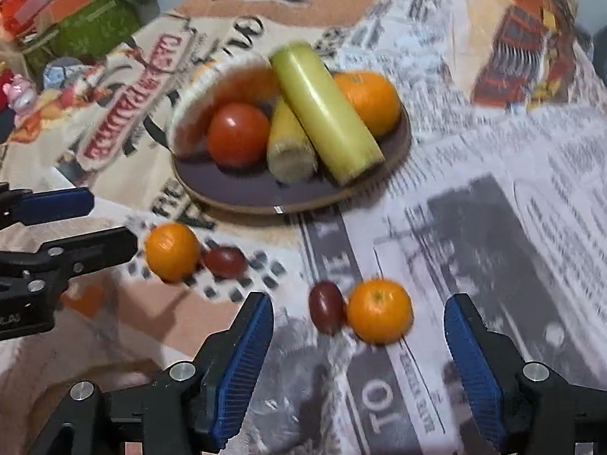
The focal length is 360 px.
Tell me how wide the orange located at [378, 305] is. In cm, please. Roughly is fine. Approximately 3 cm.
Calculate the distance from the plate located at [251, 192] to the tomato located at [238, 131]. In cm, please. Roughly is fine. Approximately 4 cm.
